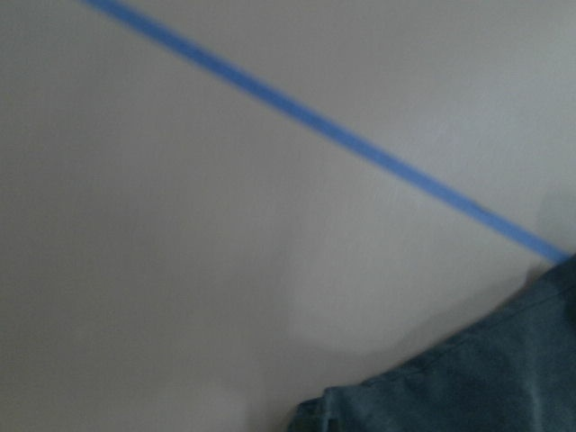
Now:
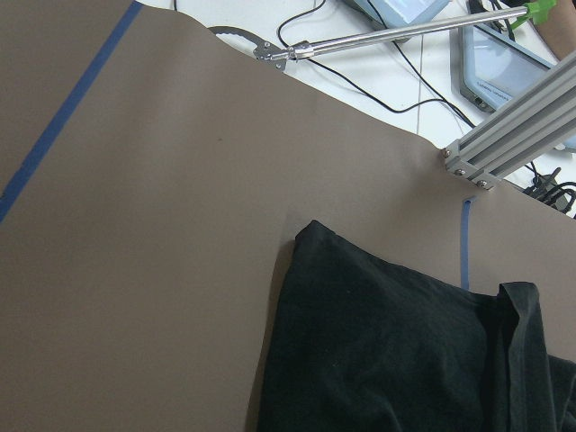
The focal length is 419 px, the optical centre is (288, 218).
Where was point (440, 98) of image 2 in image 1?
out of view
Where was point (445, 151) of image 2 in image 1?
out of view
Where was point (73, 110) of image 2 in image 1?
out of view
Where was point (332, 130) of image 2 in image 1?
out of view
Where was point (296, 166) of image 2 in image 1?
out of view
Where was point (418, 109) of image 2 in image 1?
out of view
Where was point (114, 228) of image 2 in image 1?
out of view
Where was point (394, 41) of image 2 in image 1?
out of view
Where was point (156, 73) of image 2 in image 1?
out of view
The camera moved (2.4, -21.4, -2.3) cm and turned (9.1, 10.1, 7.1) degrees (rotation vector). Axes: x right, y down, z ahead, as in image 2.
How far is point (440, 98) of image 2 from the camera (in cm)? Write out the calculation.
In image 1: out of view, so can't triangulate
Depth ≈ 73.2 cm
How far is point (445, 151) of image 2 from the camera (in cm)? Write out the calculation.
In image 1: out of view, so can't triangulate
Depth ≈ 48.6 cm
